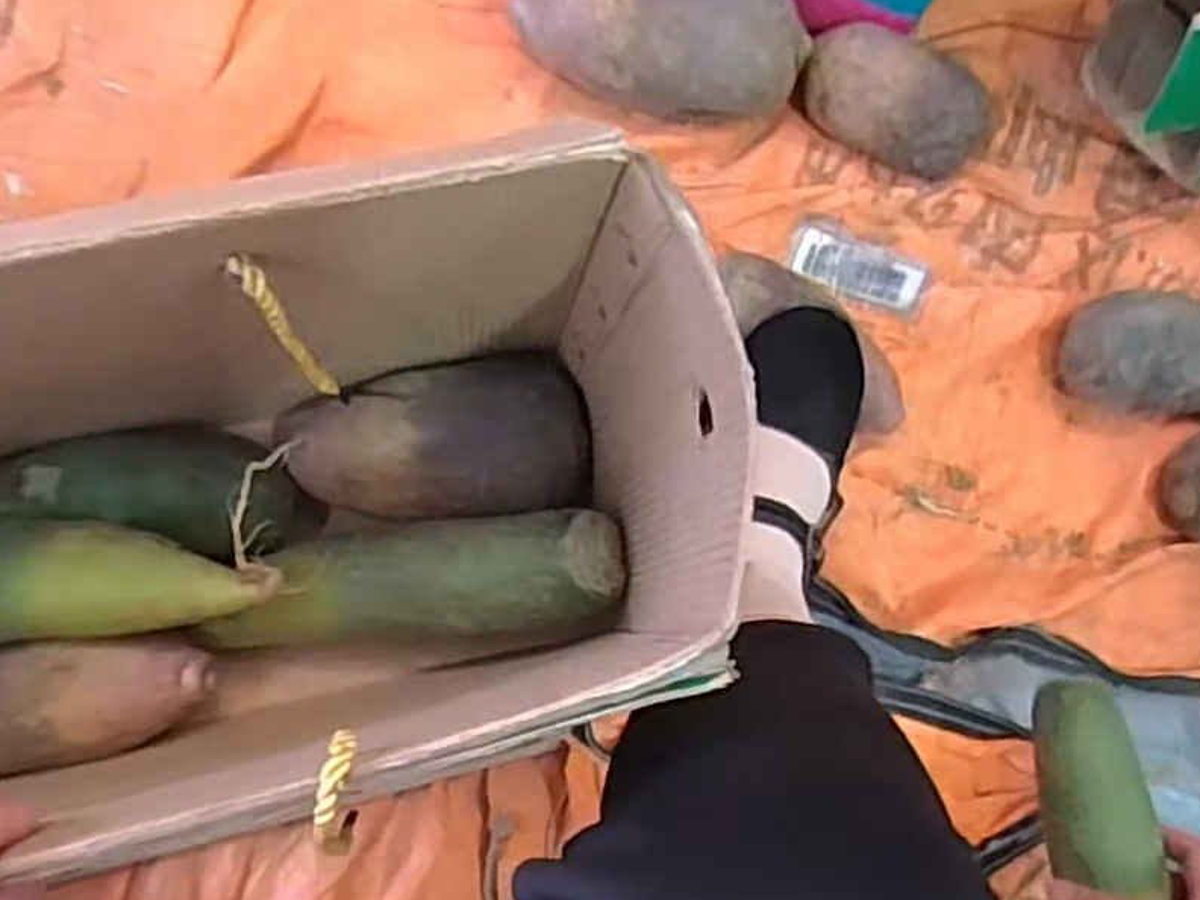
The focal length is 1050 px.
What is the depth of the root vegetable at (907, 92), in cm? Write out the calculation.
Edge pixels: (807, 58), (985, 143)
True size ≈ 11.7 cm
Size in the image = sqrt((985 - 807)^2 + (143 - 58)^2) = 197 px
Depth = focal length * true size / size in the image = 1050 * 11.7 / 197 = 62.4 cm
